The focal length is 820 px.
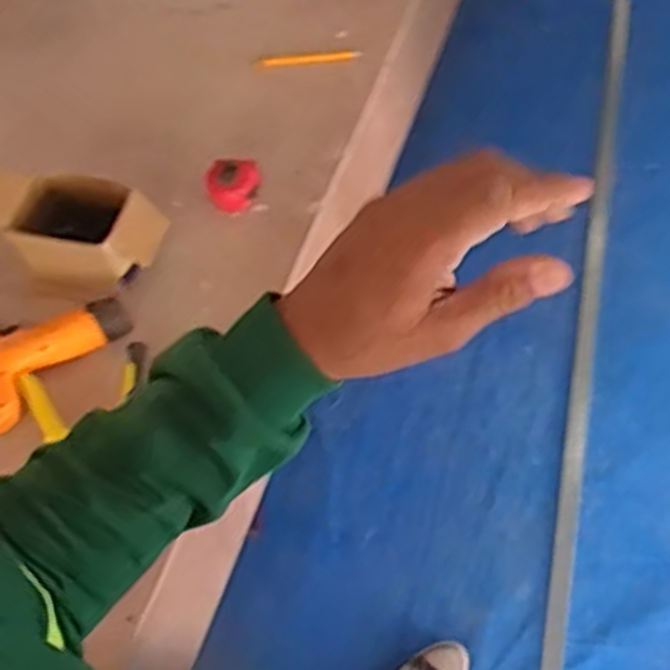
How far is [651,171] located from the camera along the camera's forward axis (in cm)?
184.7

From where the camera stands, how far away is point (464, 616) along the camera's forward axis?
57.48 inches

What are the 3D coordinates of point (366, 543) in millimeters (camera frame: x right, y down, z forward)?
(70, 396, 1557)

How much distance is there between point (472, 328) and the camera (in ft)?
1.383

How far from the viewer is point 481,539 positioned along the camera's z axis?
4.971ft

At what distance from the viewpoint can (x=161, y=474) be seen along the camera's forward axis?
0.451 meters

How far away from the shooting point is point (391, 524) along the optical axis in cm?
156.8

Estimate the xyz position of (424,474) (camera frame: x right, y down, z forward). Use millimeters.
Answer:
(185, 277, 1615)

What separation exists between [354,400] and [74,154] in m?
0.727

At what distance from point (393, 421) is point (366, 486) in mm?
146

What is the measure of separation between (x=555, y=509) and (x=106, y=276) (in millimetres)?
938

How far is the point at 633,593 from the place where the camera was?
4.615 ft

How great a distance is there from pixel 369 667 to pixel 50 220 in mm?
902

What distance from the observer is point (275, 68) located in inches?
47.80

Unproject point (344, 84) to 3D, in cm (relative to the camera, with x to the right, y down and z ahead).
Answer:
(2.2, -34.9, 117.8)

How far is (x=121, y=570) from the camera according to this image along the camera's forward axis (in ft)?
1.550
